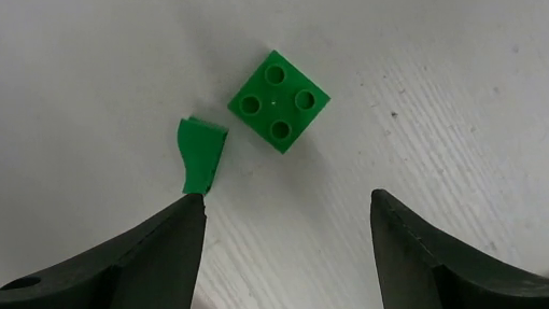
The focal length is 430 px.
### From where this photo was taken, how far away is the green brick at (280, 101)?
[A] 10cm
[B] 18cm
[B]

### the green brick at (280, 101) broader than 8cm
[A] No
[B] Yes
[A]

